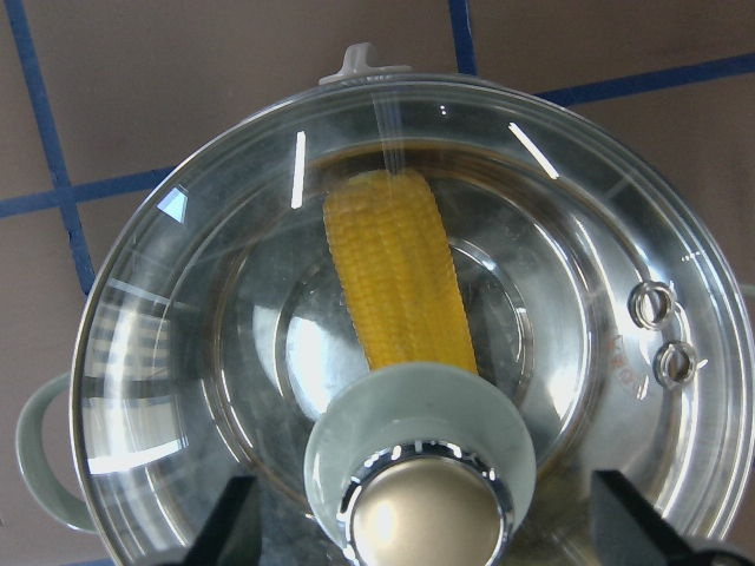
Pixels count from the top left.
### What is the Euclidean distance from the gripper fingertips to the lid at <218, 347>? Tell me briefly.
12.8 centimeters in a straight line.

### Is the corn on the gripper's line, within 3.1 centimeters? Answer yes or no.
No.

### Approach-axis distance from fingertips to the corn, please. Tell me briefly.
Around 7.3 centimeters to go.

